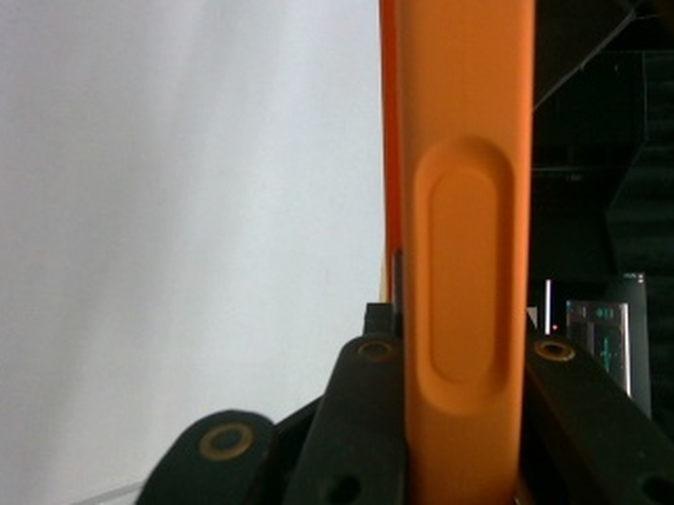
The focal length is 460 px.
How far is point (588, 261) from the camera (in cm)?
178.3
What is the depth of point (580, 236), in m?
1.882
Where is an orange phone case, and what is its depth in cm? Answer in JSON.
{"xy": [466, 36], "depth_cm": 4.2}
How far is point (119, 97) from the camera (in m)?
0.170
